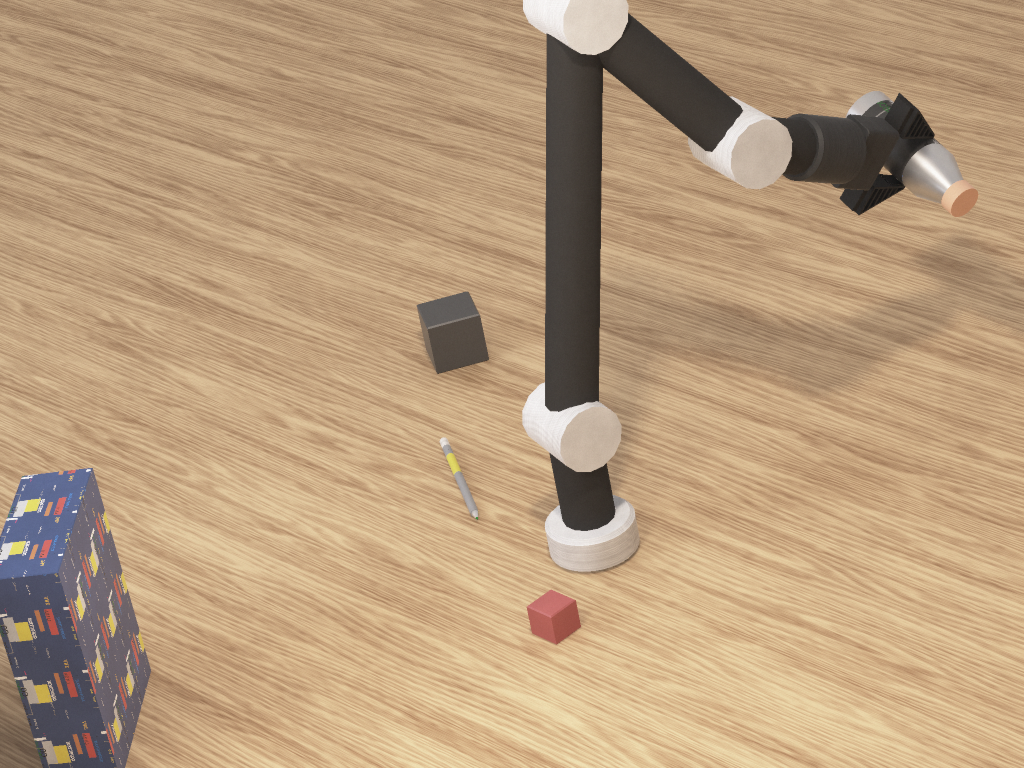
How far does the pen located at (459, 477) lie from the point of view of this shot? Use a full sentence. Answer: The distance from the camera to the pen located at (459, 477) is 2.76 meters.
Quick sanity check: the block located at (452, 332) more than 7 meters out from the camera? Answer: No.
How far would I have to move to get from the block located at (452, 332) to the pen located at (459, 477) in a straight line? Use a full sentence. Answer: Measured in 3D, the distance from the block located at (452, 332) to the pen located at (459, 477) is 0.22 meters.
